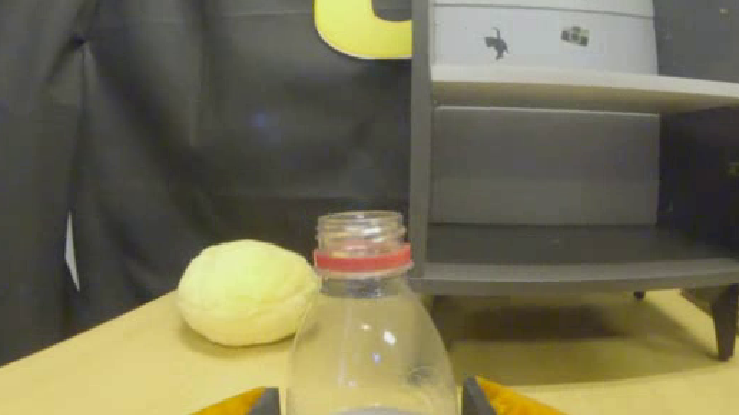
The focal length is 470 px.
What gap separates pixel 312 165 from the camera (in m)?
0.84

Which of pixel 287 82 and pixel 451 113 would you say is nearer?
pixel 451 113

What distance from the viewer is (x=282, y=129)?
0.84 metres

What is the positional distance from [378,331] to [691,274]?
1.280ft

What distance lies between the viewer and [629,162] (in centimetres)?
61.7

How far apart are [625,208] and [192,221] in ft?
2.69

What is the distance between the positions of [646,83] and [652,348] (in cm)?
33.9

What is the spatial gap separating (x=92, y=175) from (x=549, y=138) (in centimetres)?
92.1

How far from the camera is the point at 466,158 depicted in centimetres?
65.3

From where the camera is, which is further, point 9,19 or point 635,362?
point 9,19

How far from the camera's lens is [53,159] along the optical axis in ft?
2.58

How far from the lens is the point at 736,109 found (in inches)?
14.95

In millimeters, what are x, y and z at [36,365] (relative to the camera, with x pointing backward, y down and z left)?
(-397, 220, 379)

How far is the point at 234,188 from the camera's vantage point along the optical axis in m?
0.87

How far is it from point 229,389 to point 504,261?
0.32m

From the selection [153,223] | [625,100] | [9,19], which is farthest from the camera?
[153,223]

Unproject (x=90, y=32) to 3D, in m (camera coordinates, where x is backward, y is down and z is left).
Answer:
(-0.839, -0.438, 0.646)

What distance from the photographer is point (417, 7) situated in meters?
0.39

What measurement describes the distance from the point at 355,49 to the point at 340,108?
12.9 centimetres

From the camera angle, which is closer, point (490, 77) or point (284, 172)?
point (490, 77)

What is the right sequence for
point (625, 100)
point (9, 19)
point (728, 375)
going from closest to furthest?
point (728, 375) → point (625, 100) → point (9, 19)

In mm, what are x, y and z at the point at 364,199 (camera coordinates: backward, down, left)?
(-833, -16, 9)

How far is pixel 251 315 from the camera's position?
0.50 m
